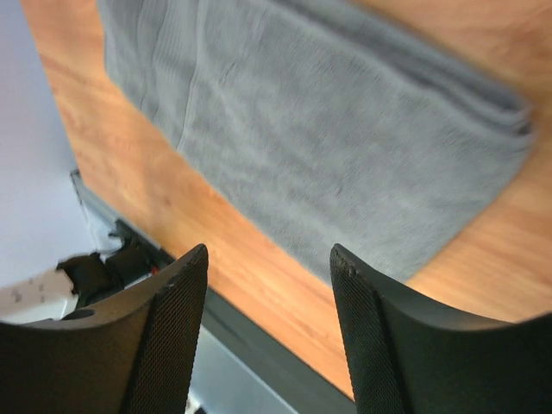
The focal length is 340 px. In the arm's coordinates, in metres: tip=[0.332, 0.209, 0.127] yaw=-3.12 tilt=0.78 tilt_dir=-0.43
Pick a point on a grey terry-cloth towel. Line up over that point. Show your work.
Grey terry-cloth towel: pixel (341, 131)
Spot straight below the gripper: (371, 178)
Offset right in the picture: about -0.024 m
Offset up in the picture: about 0.026 m
Picture right, in the arm's axes = (cos(yaw), sin(yaw)) = (cos(-3.12), sin(-3.12)) = (-1.000, -0.022)
Picture up, in the arm's axes = (-sin(yaw), cos(yaw)) = (0.022, -1.000)
Move = offset right * picture right + offset up * picture up = -0.024 * (-1.000, -0.022) + 0.026 * (0.022, -1.000) = (0.025, -0.025) m
Goal = tip + move = (0.332, 0.209) + (0.025, -0.025) = (0.357, 0.184) m
Length of the move = sqrt(0.025^2 + (-0.025)^2) = 0.035 m
Lined up before the move (within 0.02 m)? 0.035 >= 0.02, so no
